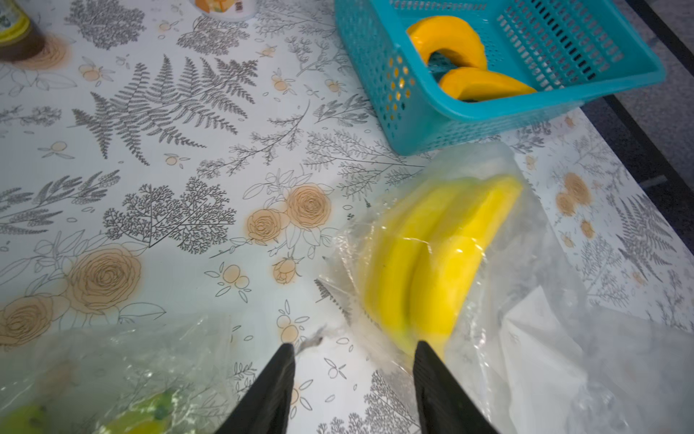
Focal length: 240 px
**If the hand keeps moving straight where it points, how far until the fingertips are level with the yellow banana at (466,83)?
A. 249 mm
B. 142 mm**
A

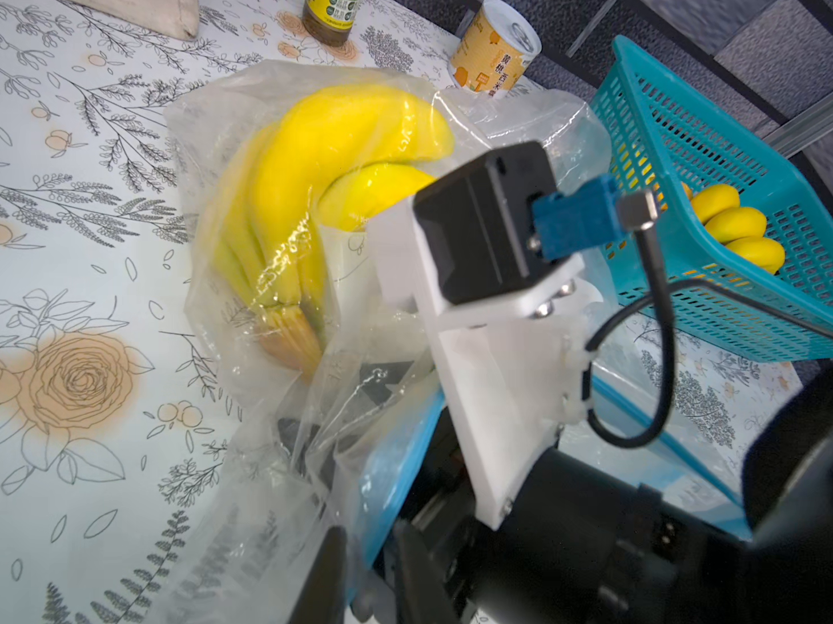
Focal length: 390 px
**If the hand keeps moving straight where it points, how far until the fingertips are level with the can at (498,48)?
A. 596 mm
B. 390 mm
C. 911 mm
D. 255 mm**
B

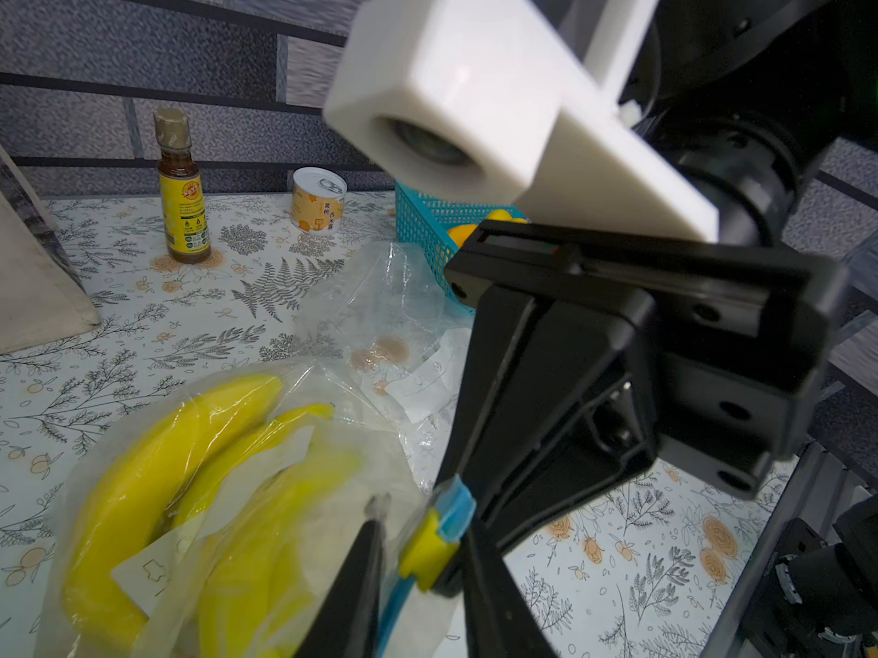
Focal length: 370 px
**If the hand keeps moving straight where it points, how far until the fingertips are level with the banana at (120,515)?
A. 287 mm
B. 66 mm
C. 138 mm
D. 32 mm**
B

